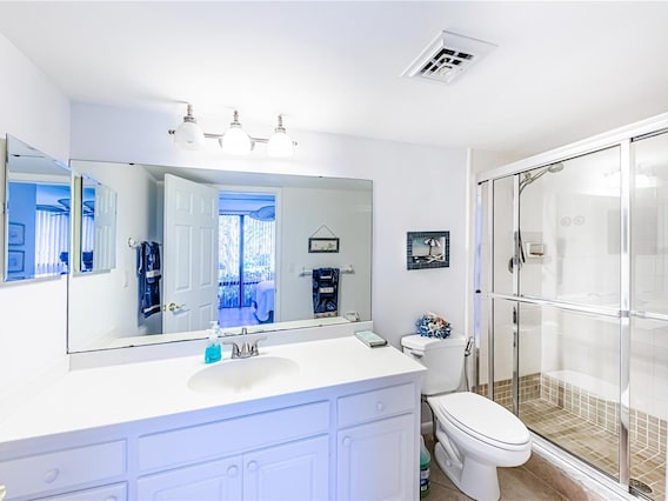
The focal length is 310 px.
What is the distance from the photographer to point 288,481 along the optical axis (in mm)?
1233

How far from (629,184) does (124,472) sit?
8.34 feet

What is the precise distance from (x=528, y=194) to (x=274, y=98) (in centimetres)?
191

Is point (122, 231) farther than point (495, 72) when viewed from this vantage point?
Yes

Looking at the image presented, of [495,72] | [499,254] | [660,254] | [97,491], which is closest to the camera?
[97,491]

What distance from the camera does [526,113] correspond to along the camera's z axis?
1.68 metres

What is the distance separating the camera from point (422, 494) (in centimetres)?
171

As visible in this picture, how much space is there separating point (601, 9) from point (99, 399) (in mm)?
2128

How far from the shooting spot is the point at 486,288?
2363 millimetres

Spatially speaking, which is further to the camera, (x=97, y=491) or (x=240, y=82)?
(x=240, y=82)

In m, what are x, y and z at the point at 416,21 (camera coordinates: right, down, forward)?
(0.26, -0.72, 0.98)

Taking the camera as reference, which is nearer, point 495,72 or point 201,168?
point 495,72

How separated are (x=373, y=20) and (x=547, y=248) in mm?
2154

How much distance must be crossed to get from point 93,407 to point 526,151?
2.94m

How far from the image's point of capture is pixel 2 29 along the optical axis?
0.95 meters

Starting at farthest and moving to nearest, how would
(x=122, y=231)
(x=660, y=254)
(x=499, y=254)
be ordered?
(x=499, y=254)
(x=660, y=254)
(x=122, y=231)

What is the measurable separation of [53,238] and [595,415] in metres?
3.35

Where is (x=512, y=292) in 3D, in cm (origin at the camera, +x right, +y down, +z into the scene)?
(129, 30, 232)

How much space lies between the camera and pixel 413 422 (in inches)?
58.0

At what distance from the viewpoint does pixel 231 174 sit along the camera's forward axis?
1.70 m

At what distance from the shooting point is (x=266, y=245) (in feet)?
5.91

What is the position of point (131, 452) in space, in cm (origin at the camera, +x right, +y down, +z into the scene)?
(-69, 69, 102)

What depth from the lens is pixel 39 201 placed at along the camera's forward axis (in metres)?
1.12
